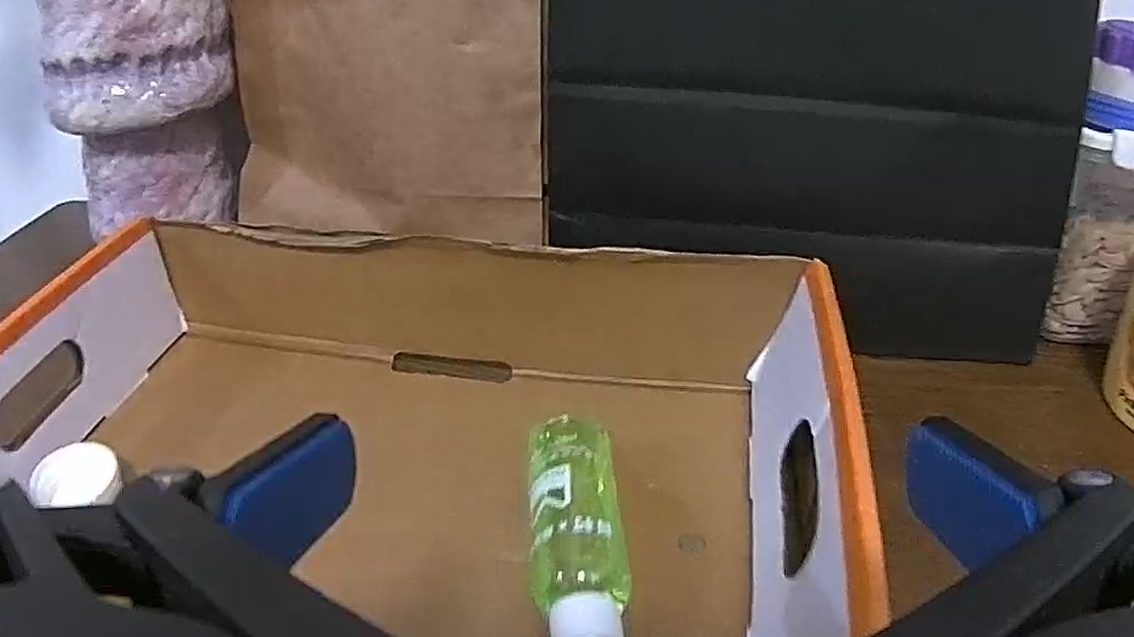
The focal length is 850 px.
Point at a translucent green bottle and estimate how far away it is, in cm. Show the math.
Location: (577, 539)
Endpoints: (531, 536), (623, 534)
Size in the image = √((623 − 531)² + (536 − 534)²) = 92 px
Actual size ≈ 3.0 cm
Distance = focal length × actual size / size in the image = 850 × 3.0 / 92 = 27.7 cm
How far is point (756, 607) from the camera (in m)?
0.257
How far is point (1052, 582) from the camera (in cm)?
6.6
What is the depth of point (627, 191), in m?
0.405
